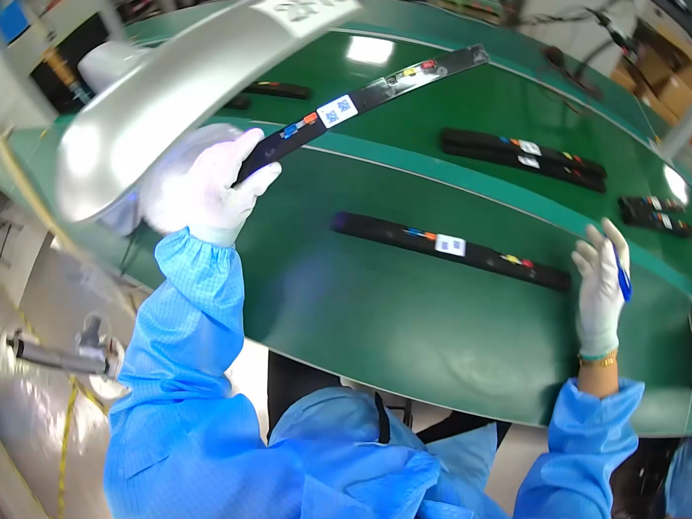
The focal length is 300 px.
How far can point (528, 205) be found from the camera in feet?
1.245

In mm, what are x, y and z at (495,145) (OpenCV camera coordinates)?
(240, -183, 420)

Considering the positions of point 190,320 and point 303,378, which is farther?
point 303,378

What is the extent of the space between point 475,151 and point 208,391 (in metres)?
0.510

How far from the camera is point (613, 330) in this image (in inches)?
10.00

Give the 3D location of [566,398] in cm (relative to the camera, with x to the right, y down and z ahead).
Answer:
(27.3, 17.1, 27.0)

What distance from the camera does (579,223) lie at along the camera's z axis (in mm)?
370

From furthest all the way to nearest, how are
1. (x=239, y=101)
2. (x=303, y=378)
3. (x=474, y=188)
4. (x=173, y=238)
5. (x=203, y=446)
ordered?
(x=303, y=378) → (x=239, y=101) → (x=474, y=188) → (x=173, y=238) → (x=203, y=446)

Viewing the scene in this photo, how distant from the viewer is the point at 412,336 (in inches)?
13.38

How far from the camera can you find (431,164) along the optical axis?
0.422m

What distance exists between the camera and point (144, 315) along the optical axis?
28.6cm

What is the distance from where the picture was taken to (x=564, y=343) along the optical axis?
1.073 feet

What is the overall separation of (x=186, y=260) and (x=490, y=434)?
2.067ft

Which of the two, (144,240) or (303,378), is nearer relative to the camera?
(144,240)

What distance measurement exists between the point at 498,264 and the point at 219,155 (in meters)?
0.348

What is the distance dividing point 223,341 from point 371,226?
0.233m

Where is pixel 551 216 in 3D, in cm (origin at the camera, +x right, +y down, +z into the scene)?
(30.4, -6.5, 37.0)

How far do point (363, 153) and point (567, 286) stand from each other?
1.180 feet

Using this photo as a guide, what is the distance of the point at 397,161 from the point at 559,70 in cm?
67.2

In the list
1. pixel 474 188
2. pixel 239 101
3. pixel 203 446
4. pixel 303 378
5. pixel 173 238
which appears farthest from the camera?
pixel 303 378

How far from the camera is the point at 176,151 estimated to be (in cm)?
40.2

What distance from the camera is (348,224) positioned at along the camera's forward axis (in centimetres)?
38.7
